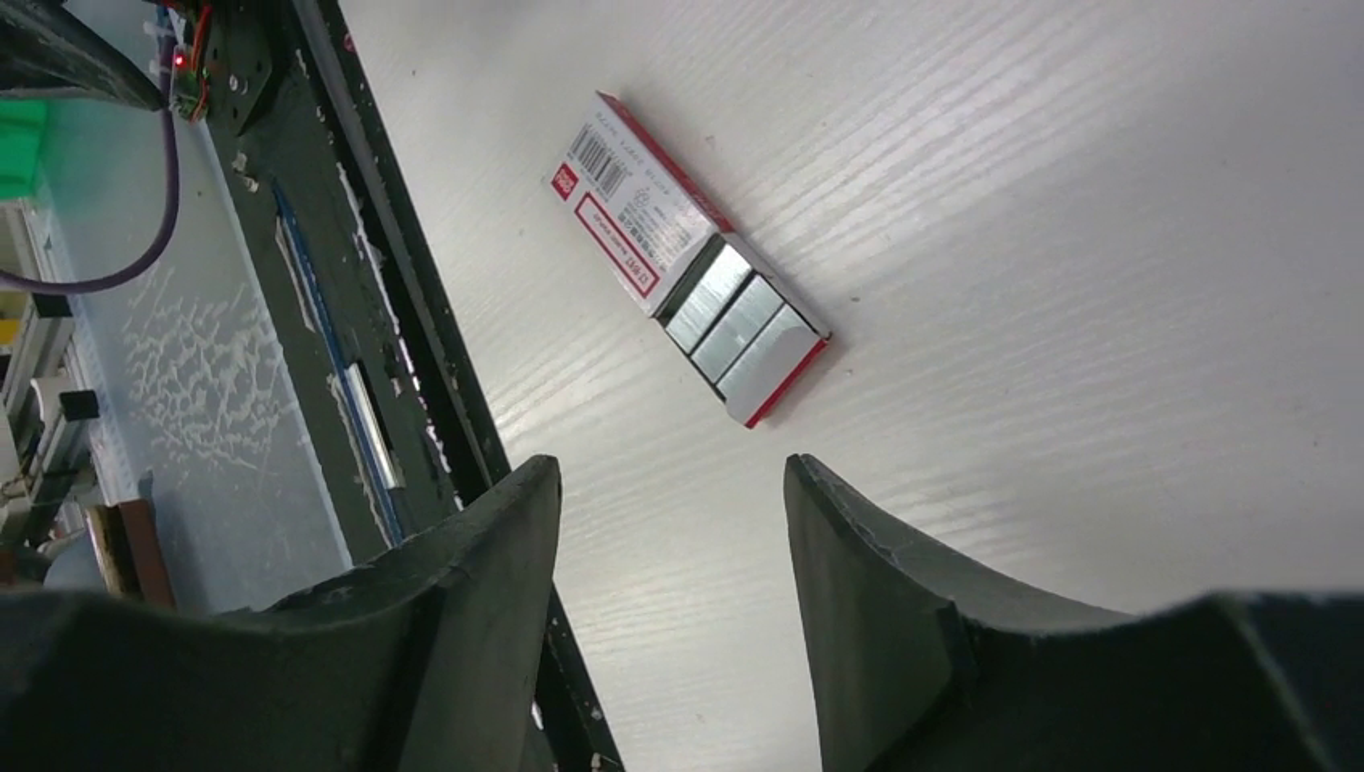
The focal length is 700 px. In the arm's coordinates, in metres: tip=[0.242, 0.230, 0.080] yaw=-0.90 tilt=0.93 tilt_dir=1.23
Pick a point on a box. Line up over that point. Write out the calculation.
Box: pixel (750, 336)
Spot straight below the gripper: (818, 416)
Error right in the picture ≈ -0.020 m
Error up in the picture ≈ 0.023 m
Picture right, in the arm's axes = (cos(yaw), sin(yaw)) = (cos(-0.90), sin(-0.90)) = (0.622, -0.783)
Picture up, in the arm's axes = (-sin(yaw), cos(yaw)) = (0.783, 0.622)
Move = error right * picture right + error up * picture up = -0.020 * (0.622, -0.783) + 0.023 * (0.783, 0.622) = (0.006, 0.030) m
Target = tip + move = (0.242, 0.230) + (0.006, 0.030) = (0.248, 0.260) m
Distance to move = sqrt(0.006^2 + 0.030^2) = 0.031 m
Lined up before the move (within 0.02 m)? 0.031 >= 0.02, so no
